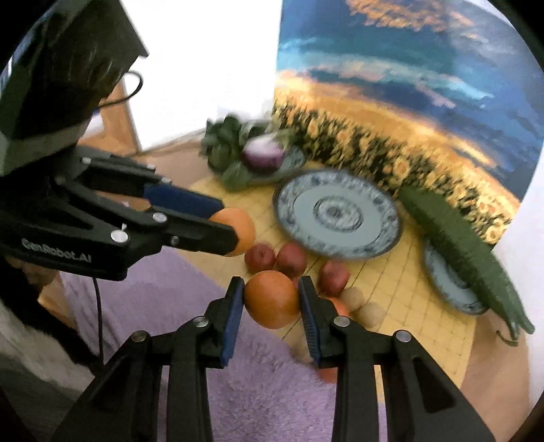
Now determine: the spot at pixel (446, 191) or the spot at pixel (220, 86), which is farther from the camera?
spot at pixel (220, 86)
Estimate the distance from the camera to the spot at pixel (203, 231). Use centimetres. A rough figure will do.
11
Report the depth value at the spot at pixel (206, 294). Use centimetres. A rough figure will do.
19
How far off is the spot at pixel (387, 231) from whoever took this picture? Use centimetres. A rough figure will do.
24
